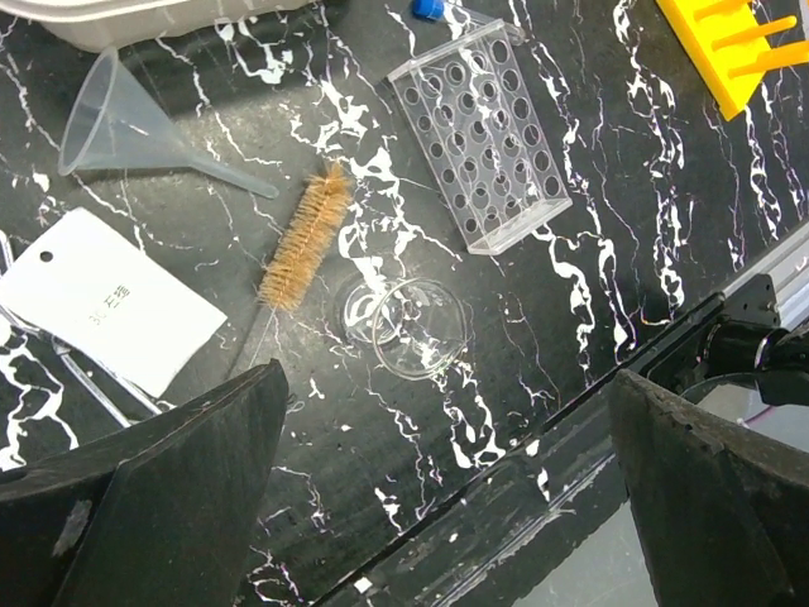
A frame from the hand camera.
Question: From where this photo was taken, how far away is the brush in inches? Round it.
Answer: 13 inches

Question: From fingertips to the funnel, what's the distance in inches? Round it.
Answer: 8 inches

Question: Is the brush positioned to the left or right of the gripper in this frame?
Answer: left

